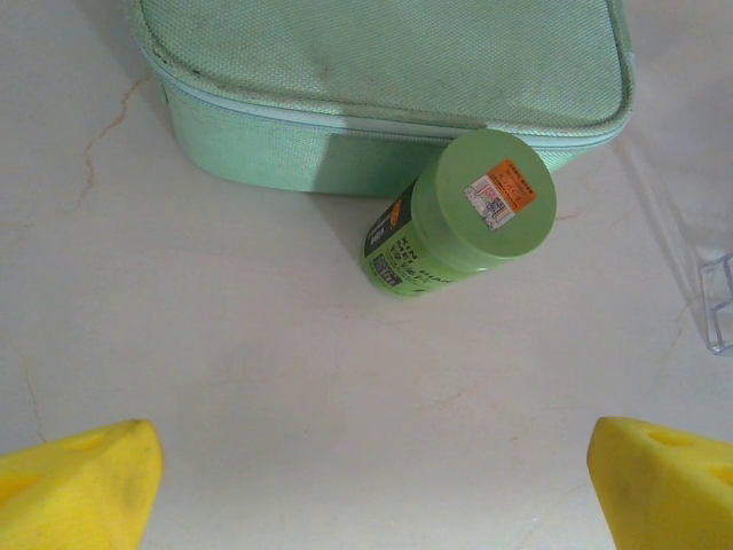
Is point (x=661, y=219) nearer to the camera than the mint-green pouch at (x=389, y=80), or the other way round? the mint-green pouch at (x=389, y=80)
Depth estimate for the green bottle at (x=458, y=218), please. 15.4 centimetres
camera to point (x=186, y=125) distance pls 19.6 centimetres
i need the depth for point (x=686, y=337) 30.1 centimetres
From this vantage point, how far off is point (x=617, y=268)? 29.7 centimetres
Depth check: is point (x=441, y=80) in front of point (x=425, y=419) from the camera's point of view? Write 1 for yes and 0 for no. 1
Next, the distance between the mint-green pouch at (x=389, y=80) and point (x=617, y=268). 21.1 centimetres
